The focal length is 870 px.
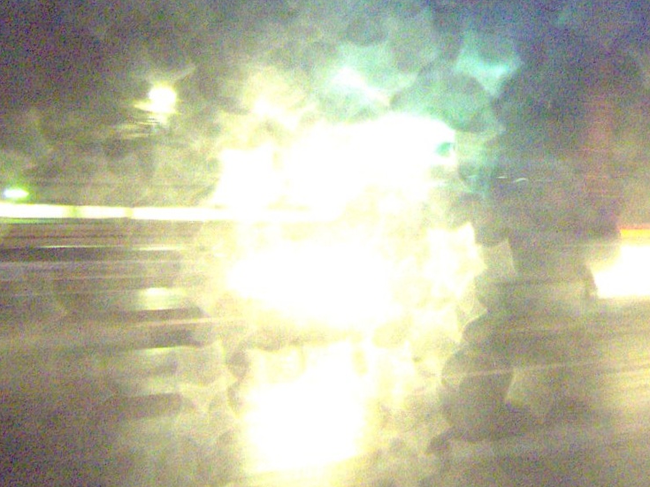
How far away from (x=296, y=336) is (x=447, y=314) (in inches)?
54.0

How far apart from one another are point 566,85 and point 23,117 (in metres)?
23.2

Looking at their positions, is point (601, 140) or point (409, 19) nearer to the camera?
point (601, 140)

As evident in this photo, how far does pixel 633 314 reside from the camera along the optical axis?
928 cm

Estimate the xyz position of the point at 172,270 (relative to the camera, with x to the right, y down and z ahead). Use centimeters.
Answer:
(-222, 37, 1296)

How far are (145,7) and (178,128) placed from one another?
13.4 feet

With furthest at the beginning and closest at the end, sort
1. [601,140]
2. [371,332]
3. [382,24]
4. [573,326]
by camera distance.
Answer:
[382,24] > [601,140] > [573,326] > [371,332]

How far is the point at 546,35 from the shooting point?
2003 cm

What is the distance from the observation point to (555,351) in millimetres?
7652

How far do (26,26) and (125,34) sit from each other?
1189 centimetres

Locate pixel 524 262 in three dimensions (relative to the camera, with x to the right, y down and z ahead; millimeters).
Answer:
(1920, 171, 8283)

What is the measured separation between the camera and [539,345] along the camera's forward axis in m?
8.28

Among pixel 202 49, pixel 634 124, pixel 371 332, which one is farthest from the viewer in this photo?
pixel 634 124

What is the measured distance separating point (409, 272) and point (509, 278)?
3.54ft

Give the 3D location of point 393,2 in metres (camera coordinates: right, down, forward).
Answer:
(2.51, -8.39, 30.90)

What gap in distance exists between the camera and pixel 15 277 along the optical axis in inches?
477

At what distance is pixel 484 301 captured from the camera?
8.07 meters

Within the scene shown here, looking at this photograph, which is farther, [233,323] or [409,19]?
[409,19]

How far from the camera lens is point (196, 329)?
8.55 meters

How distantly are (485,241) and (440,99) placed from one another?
25.3 m

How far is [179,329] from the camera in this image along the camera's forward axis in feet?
28.5

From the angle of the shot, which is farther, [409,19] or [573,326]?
[409,19]

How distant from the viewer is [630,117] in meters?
36.4
